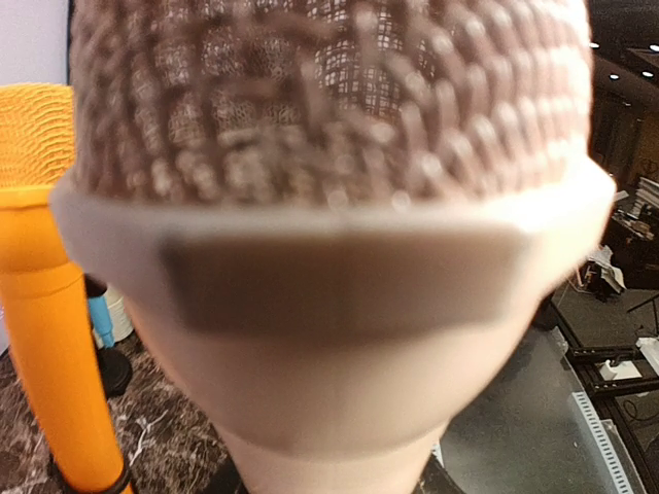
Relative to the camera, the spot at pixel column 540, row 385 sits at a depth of 59.3 cm.
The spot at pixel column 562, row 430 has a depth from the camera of 48.9 cm.
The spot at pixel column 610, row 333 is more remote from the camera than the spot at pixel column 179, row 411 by 131.9 cm.
